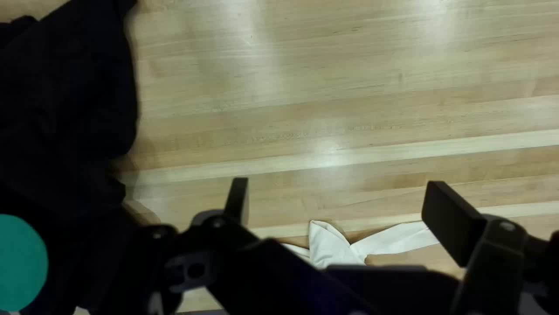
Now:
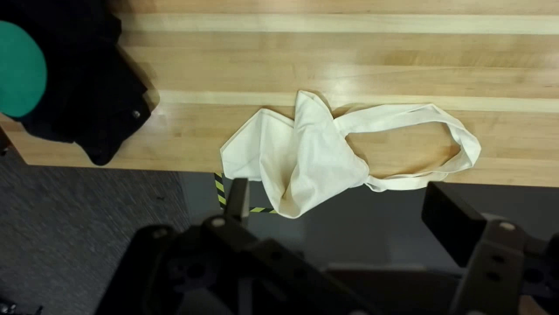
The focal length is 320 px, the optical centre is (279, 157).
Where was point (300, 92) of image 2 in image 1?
[312, 223]
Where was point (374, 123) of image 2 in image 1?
[393, 243]
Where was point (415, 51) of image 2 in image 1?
[423, 173]
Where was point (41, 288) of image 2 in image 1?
out of view
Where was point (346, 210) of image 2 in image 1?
hidden
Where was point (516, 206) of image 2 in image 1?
hidden
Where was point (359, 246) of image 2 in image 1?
out of view
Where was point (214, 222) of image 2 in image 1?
on the gripper
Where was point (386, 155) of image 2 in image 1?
hidden
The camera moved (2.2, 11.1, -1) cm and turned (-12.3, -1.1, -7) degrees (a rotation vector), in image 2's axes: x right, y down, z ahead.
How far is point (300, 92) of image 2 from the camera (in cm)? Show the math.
Same point in image 1: (312, 223)
Lens distortion: small
With the camera's turn undone = (312, 223) rotated by (12.3, 1.1, 7) degrees = (313, 157)
Shift in y = 157 - 92 = 65 px
Pixels from centre = 157 - 157 = 0 px
Depth = (focal length × move down - pixels from centre × move ahead) / shift = (320 × 11.1 - 0 × (-1)) / 65 = (3552 - 0) / 65 = 3552 / 65 = 54.6 cm
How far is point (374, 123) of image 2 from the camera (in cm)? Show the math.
Same point in image 1: (393, 243)
Lens distortion: small
With the camera's turn undone = (393, 243) rotated by (12.3, 1.1, 7) degrees = (389, 186)
Shift in y = 186 - 123 = 63 px
Pixels from centre = 186 - 157 = 29 px
Depth = (focal length × move down - pixels from centre × move ahead) / shift = (320 × 11.1 - 29 × (-1)) / 63 = (3552 - (-29)) / 63 = 3581 / 63 = 56.8 cm
